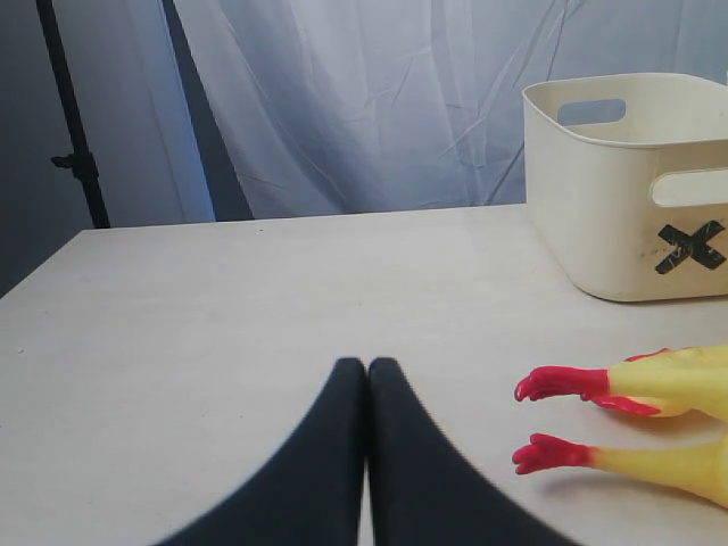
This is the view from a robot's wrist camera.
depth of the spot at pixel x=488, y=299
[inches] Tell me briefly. The spot at pixel x=488, y=299 sits about 20.6 inches away.
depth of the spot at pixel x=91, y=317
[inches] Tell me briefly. The spot at pixel x=91, y=317 sits about 22.2 inches away.
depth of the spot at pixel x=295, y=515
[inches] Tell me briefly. The spot at pixel x=295, y=515 sits about 2.5 inches away.
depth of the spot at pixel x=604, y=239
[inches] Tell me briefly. The spot at pixel x=604, y=239 sits about 18.8 inches away.
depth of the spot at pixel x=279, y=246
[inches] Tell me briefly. The spot at pixel x=279, y=246 sits about 26.2 inches away.
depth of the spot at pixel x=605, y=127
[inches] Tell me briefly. The spot at pixel x=605, y=127 sits about 26.0 inches away.
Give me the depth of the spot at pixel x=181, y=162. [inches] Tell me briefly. Looks like 42.3 inches.
